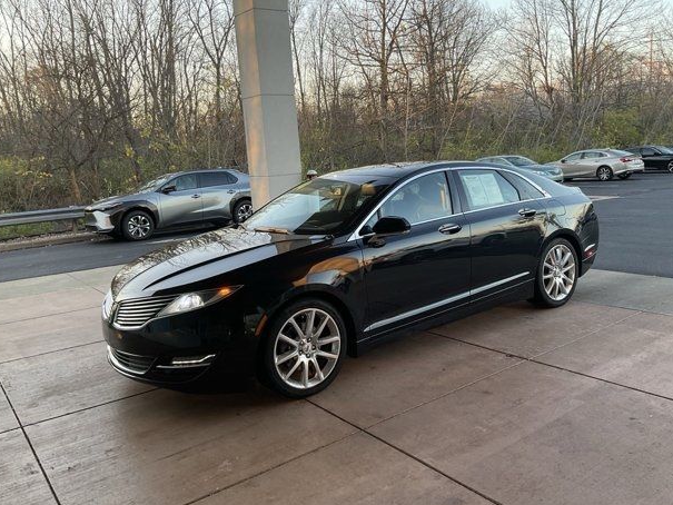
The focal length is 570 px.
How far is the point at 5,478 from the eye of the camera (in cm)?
324

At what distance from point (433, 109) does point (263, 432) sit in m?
22.0

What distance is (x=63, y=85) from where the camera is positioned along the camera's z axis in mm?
18366

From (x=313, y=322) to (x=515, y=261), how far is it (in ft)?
7.41

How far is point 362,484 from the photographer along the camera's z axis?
2942 mm

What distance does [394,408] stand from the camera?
378cm

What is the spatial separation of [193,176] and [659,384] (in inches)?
493

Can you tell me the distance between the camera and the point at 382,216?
4499 millimetres

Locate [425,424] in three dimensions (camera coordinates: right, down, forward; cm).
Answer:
(55, 106, 354)

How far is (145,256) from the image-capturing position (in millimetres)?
4765

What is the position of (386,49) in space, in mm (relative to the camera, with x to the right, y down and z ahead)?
(2041, -8261, 23185)

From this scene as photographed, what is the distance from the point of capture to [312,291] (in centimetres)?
396

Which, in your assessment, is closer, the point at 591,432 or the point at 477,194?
the point at 591,432

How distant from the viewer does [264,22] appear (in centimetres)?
772

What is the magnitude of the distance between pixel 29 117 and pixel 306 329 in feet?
60.0

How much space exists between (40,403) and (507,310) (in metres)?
4.25

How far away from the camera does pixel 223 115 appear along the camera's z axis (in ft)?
69.0

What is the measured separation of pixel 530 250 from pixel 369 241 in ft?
6.26

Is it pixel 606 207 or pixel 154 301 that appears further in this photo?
pixel 606 207

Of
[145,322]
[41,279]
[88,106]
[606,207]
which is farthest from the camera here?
[88,106]

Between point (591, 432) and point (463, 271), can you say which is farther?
point (463, 271)

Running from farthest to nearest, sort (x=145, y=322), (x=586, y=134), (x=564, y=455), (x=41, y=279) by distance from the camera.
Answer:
(x=586, y=134)
(x=41, y=279)
(x=145, y=322)
(x=564, y=455)

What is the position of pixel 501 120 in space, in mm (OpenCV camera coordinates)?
(9697, -7759, 33512)
